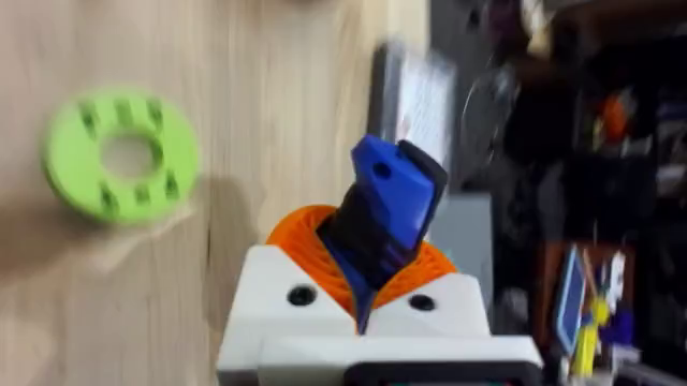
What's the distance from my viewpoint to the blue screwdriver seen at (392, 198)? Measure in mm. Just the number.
167
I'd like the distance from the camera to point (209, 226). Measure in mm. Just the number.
310
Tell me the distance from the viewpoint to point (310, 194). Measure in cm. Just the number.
38.6
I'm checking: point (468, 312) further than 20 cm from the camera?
No.
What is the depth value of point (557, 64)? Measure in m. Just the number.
2.765
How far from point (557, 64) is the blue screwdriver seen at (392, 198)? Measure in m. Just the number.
3.103
